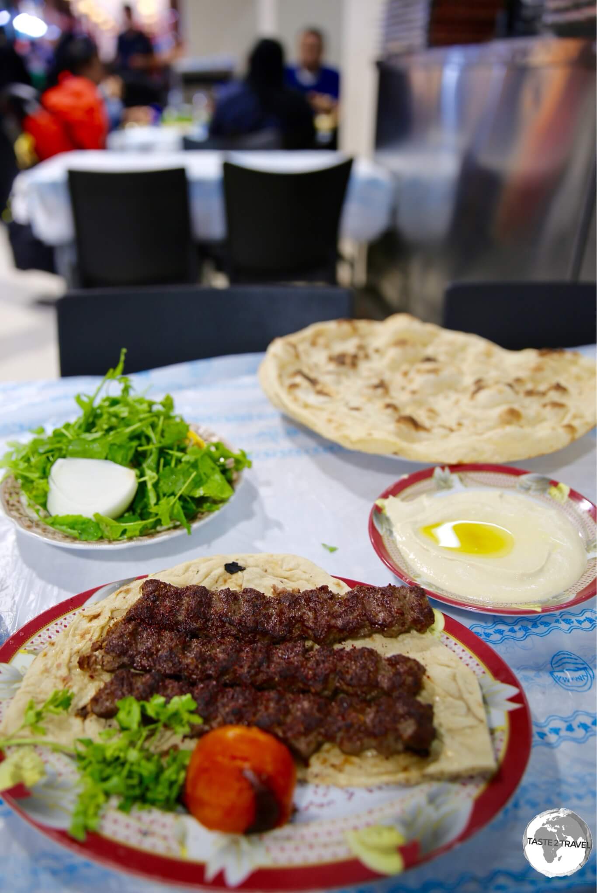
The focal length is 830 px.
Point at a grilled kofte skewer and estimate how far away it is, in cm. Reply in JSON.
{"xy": [275, 660], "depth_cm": 51.7}
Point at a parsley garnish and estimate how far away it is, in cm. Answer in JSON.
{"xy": [132, 761], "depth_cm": 45.1}
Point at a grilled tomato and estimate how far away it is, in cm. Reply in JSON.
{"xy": [241, 780], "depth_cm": 43.2}
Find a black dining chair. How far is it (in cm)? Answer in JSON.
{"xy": [185, 323], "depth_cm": 108.3}
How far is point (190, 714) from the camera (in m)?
0.48
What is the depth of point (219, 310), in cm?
109.1
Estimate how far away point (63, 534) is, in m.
0.63
